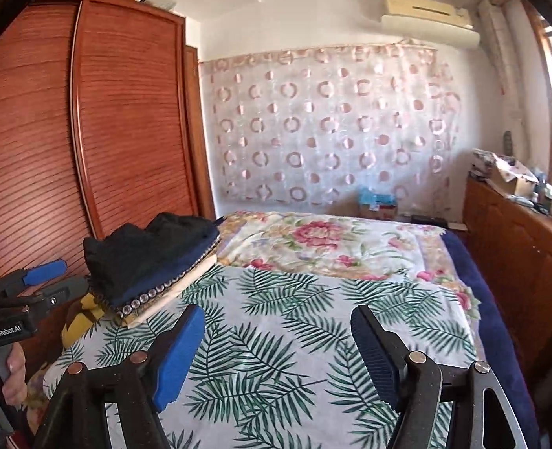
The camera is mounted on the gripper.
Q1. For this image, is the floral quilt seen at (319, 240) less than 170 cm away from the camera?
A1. yes

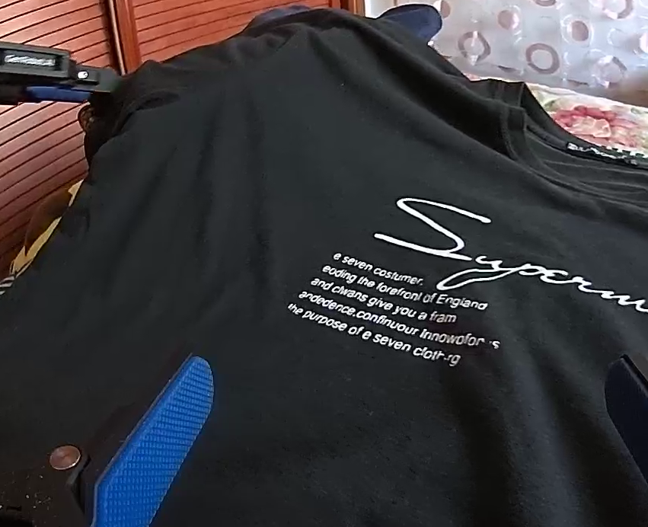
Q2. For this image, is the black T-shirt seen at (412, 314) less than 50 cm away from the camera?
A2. yes

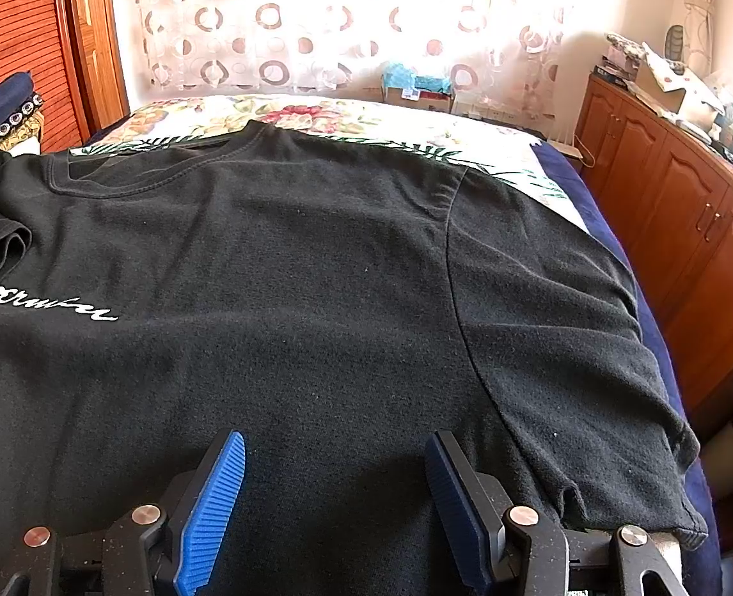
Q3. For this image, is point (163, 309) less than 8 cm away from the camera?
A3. no

